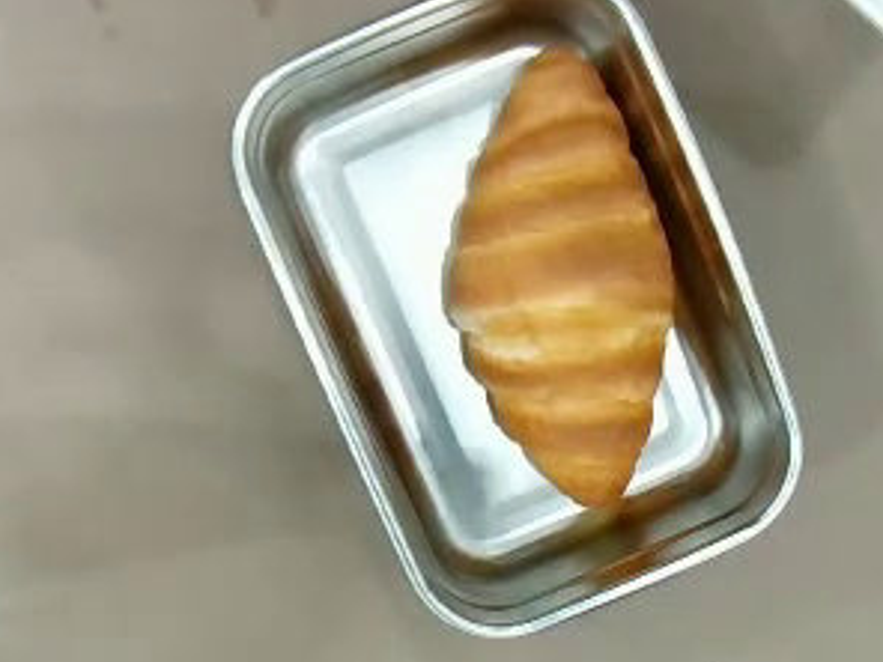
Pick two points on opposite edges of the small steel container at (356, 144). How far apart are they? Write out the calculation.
Actual span ~ 13.0 cm
Opposite edges: (324, 383), (721, 213)
Span in the image = sqrt((721 - 324)**2 + (383 - 213)**2) = 432 px
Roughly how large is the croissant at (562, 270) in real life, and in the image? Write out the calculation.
Actual span ~ 12.4 cm
Opposite edges: (528, 458), (599, 77)
Span in the image = sqrt((599 - 528)**2 + (458 - 77)**2) = 388 px
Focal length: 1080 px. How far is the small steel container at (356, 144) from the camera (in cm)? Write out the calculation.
Distance from the camera = focal length * actual span / span in the image = 1080 * 13.0 / 432 = 32.5 cm
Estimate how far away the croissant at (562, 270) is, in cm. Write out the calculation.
Distance from the camera = focal length * actual span / span in the image = 1080 * 12.4 / 388 = 34.5 cm
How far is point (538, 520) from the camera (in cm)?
37.0
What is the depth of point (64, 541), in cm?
37.8
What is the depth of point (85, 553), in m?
0.38
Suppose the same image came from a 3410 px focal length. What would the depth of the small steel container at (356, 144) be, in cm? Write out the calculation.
Distance from the camera = focal length * actual span / span in the image = 3410 * 13.0 / 432 = 102.6 cm
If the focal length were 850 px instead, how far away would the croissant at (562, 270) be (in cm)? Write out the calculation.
Distance from the camera = focal length * actual span / span in the image = 850 * 12.4 / 388 = 27.2 cm
